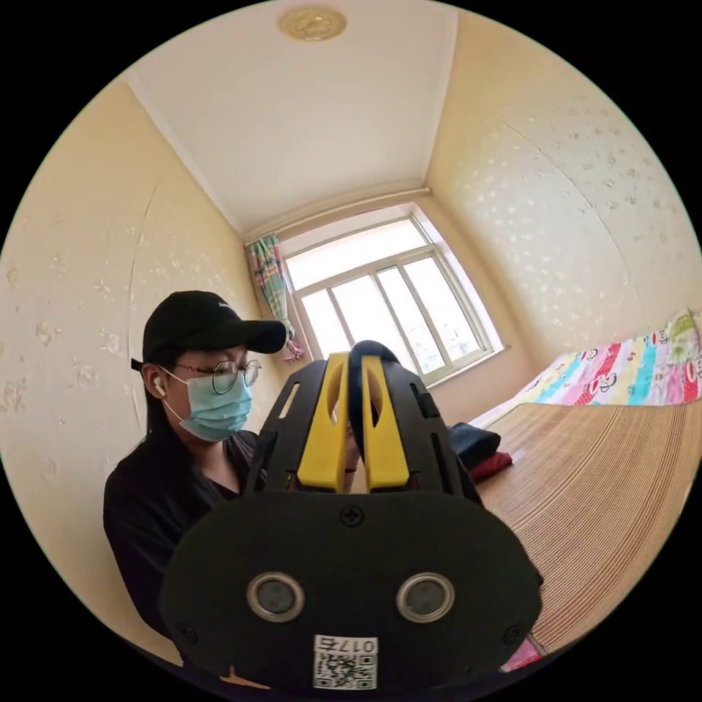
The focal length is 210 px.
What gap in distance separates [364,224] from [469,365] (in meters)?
2.139

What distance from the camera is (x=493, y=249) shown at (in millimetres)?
1658

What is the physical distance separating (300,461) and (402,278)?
243.3 centimetres

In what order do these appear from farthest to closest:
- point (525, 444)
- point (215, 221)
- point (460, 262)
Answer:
point (460, 262) → point (215, 221) → point (525, 444)

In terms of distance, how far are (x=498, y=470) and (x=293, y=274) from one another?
2.659 metres

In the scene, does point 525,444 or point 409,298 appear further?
point 409,298

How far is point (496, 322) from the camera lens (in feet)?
5.890

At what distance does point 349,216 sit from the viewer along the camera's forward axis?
7.026 ft

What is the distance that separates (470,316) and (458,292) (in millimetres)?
306

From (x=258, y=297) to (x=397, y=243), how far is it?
178.7cm

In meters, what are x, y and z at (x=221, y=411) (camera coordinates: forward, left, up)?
(0.256, 0.188, -0.077)

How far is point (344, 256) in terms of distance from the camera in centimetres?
236.3

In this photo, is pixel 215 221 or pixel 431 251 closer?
pixel 215 221

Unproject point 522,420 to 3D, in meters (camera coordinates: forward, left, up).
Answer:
(0.898, -0.975, -0.358)

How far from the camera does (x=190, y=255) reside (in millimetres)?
982

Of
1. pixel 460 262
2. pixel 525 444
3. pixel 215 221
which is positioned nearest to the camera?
pixel 525 444

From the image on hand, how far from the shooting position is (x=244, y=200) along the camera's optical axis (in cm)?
163.1

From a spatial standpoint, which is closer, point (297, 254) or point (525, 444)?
point (525, 444)

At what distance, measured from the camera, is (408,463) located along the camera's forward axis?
2.44 inches

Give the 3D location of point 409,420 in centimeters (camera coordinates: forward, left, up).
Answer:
(7.6, -2.3, -2.4)

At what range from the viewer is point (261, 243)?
204.2 centimetres

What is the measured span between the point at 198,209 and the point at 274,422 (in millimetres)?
2019

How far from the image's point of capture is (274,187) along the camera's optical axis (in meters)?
1.642
